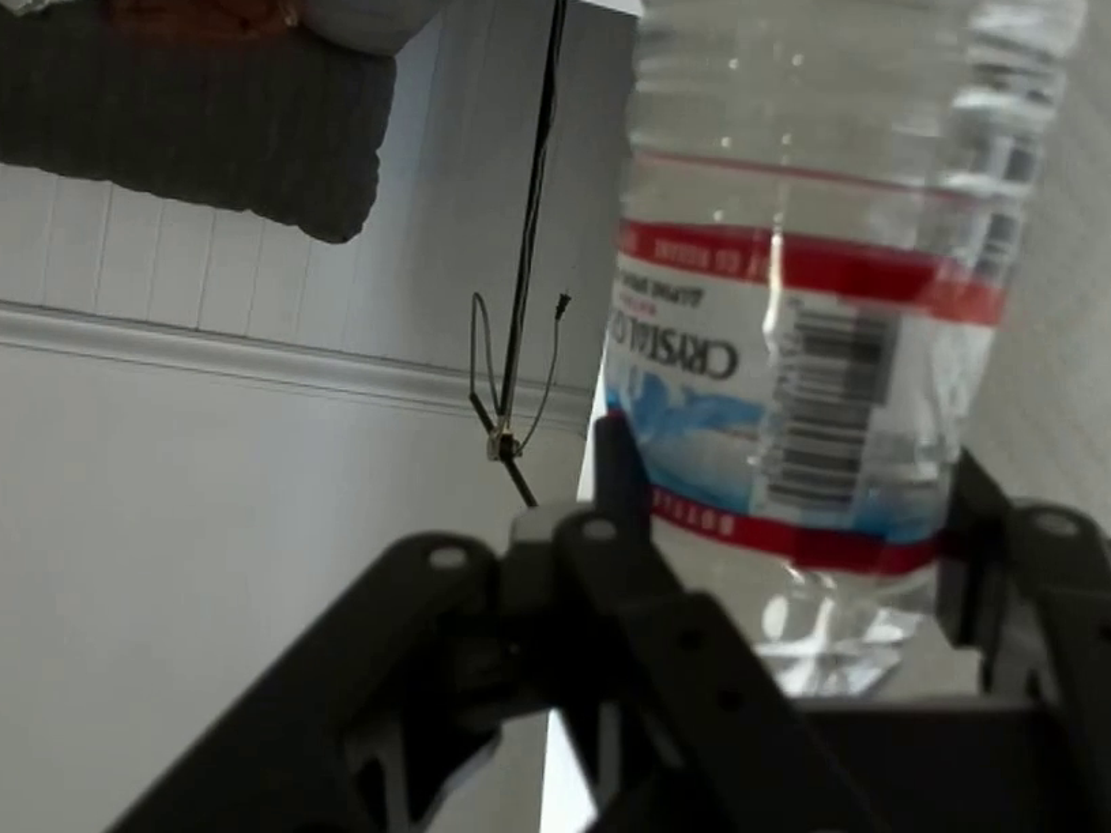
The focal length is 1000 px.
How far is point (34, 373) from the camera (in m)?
1.694
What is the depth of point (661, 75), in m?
0.132
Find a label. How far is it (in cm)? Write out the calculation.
Pixel: (795, 345)
Edges: (604, 371), (960, 425)
Apparent span = sqrt((960 - 604)^2 + (425 - 371)^2) = 360 px
Physical span ≈ 4.9 cm
Distance = focal length * physical span / apparent span = 1000 * 4.9 / 360 = 13.6 cm
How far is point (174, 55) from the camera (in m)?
1.311
